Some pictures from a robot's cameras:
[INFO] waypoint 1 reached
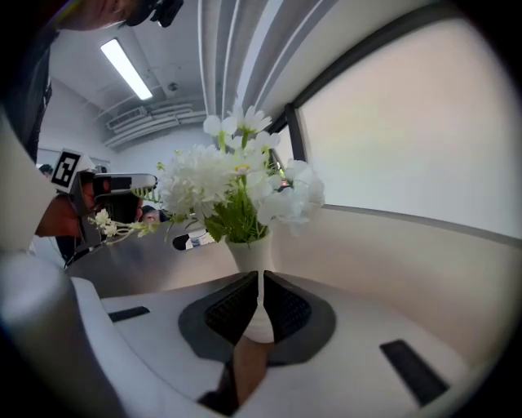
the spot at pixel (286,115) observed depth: 104.4 cm
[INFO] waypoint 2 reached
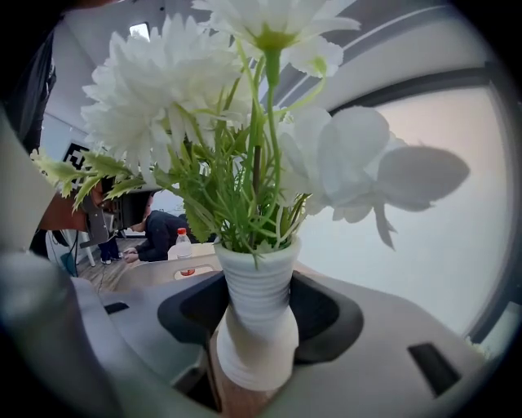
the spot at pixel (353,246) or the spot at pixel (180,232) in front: the spot at pixel (180,232)
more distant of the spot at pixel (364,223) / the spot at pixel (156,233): the spot at pixel (156,233)
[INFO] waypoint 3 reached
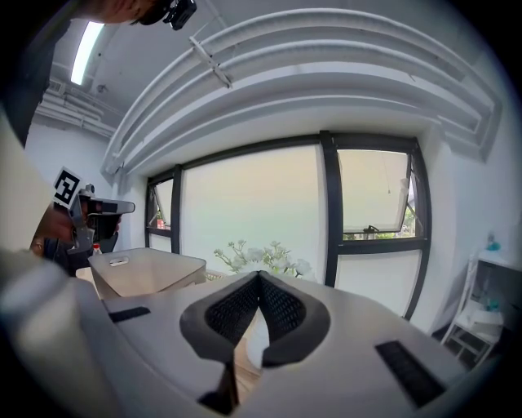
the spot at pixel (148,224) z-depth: 160.5 cm
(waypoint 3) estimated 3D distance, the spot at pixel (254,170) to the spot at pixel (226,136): 36.8 cm
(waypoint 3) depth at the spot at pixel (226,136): 88.9 cm
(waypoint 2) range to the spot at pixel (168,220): 85.9 cm
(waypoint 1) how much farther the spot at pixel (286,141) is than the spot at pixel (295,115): 36.7 cm
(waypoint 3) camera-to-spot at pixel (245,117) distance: 74.9 cm
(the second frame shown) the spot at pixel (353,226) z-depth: 68.5 cm
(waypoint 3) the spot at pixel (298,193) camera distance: 93.4 cm
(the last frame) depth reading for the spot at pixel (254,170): 106.8 cm
